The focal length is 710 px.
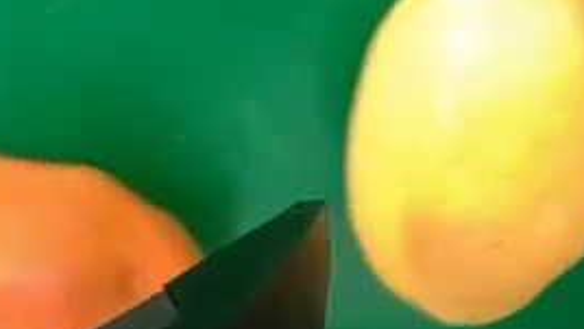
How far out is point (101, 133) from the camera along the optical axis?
0.557ft

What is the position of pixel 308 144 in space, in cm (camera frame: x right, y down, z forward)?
(0.5, -0.5, 17.5)

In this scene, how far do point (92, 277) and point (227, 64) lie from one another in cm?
5.9

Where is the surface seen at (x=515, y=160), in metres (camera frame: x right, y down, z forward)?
(0.040, -0.001, 0.121)

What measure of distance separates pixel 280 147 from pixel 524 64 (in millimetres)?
73

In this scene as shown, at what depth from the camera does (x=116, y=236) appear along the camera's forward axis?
0.133 metres

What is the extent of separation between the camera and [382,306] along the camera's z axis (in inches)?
7.78

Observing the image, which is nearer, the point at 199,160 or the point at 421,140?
the point at 421,140

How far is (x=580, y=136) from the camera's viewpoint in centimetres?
12.1

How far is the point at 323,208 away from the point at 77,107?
0.267ft

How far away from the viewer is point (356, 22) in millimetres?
162

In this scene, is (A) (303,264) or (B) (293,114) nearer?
(A) (303,264)

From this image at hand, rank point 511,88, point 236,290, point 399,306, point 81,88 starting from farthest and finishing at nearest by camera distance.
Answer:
1. point 399,306
2. point 81,88
3. point 511,88
4. point 236,290

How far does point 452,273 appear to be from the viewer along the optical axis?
0.435 ft

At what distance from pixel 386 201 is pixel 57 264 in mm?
57

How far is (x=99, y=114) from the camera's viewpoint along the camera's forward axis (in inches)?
6.60

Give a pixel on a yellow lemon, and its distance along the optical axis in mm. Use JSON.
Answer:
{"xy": [491, 120], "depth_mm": 119}

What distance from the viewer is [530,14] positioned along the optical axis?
0.117 meters
